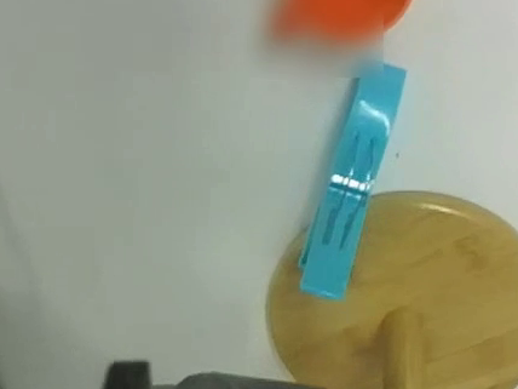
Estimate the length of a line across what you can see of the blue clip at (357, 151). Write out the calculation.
Actual size ≈ 12.3 cm
Edges: (316, 295), (383, 63)
Size in pixels = √((383 - 316)² + (295 - 63)²) = 241 px
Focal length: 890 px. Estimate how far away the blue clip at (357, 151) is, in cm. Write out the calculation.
Distance = focal length · actual size / size in pixels = 890 · 12.3 / 241 = 45.4 cm
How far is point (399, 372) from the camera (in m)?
0.510
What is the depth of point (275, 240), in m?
0.529
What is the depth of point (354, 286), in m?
0.517
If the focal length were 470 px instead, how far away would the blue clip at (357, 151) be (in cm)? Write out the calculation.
Distance = focal length · actual size / size in pixels = 470 · 12.3 / 241 = 24.0 cm
